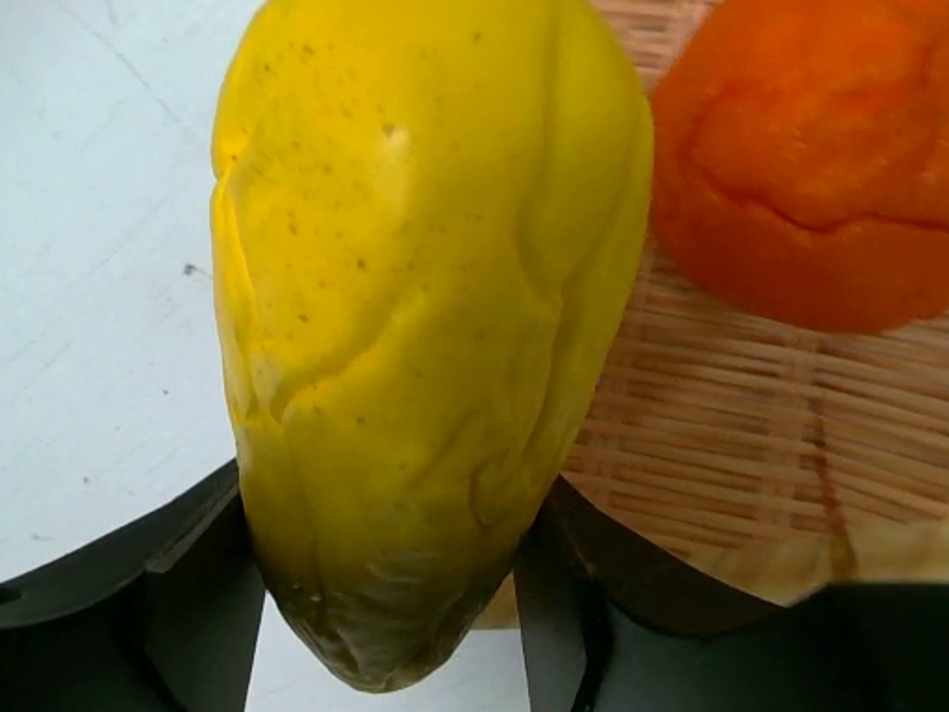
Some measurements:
[request] How far does the hand have to reach forward to get level with the small orange (cm)?
[reply] 1.1
[request] Horizontal alignment with the small orange requires moving which way, left or right?
[reply] right
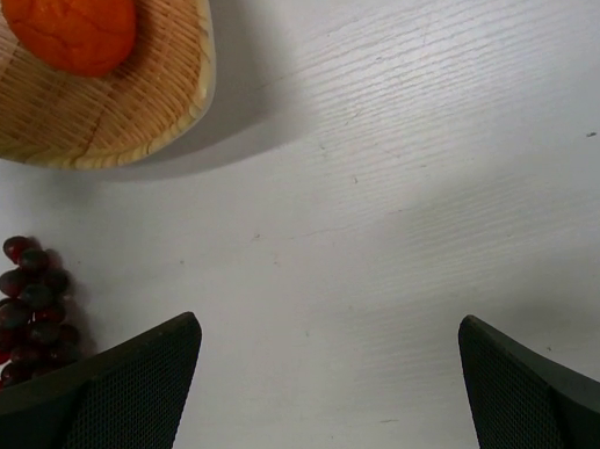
[request] How far does the hand have to reach forward to get level with the small orange (cm)?
[reply] 17.5
[request] Horizontal alignment with the fruit bowl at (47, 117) requires moving which way, left or right?
[reply] left
